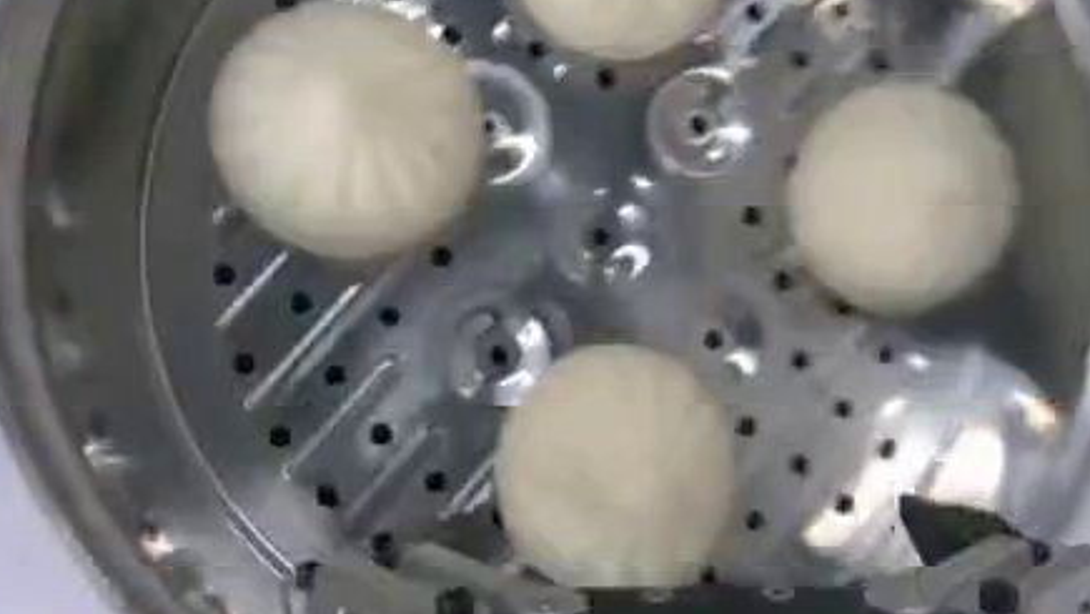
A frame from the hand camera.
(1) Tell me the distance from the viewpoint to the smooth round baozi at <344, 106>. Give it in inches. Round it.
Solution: 8 in
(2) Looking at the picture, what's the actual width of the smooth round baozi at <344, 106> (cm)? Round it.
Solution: 7 cm
